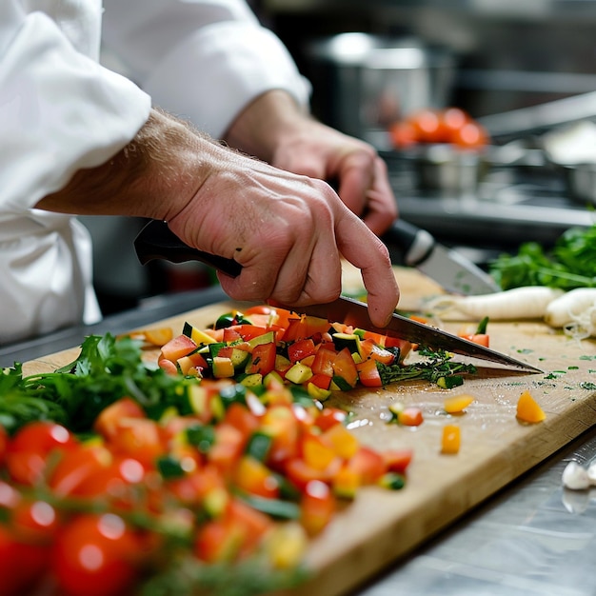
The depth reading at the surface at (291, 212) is 37.4 inches.
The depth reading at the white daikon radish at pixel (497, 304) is 46.3 inches.
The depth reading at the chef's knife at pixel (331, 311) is 40.8 inches.
